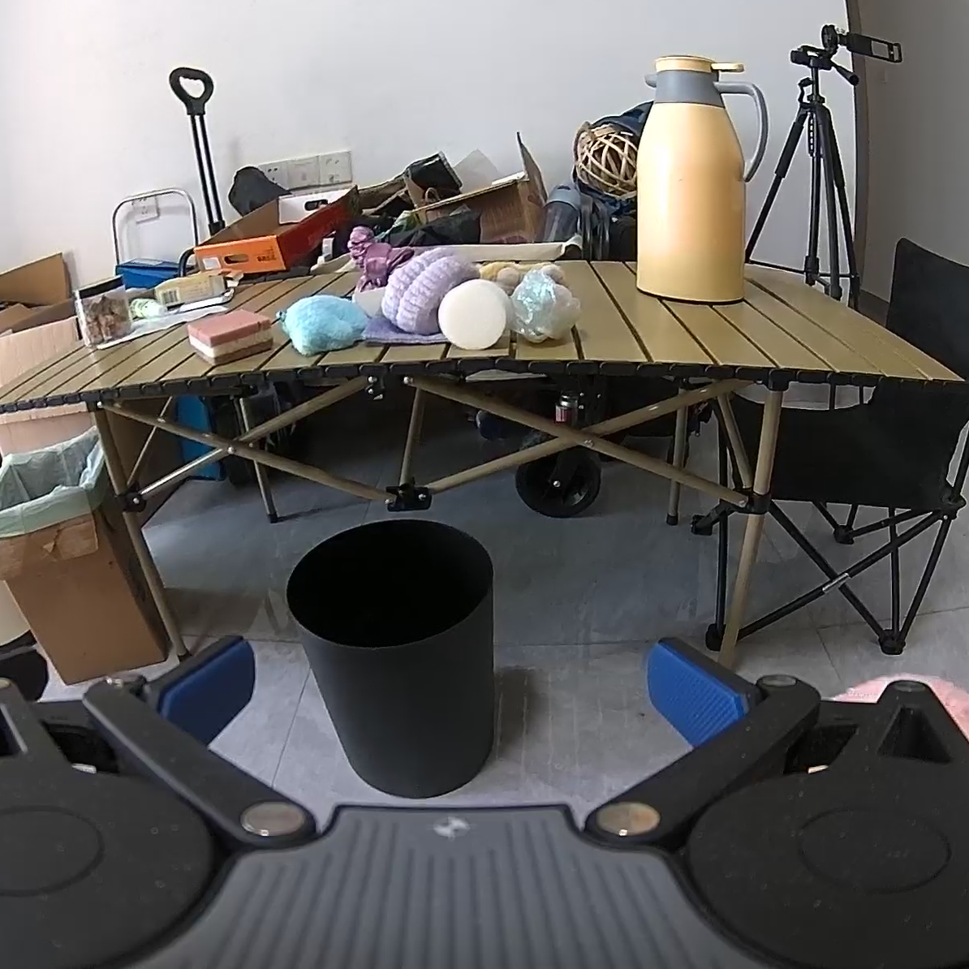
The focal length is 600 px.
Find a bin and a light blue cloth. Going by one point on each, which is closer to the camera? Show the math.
Bin: at (391, 604), depth ≈ 76.2 cm
Light blue cloth: at (319, 322), depth ≈ 55.9 cm
Depths: 55.9 < 76.2
Closer to the camera: light blue cloth
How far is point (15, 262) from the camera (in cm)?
153.2
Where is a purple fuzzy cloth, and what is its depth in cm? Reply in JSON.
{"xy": [381, 333], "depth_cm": 57.3}
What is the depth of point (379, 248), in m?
0.63
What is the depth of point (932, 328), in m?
0.66
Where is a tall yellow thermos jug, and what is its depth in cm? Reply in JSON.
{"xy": [693, 175], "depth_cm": 59.0}
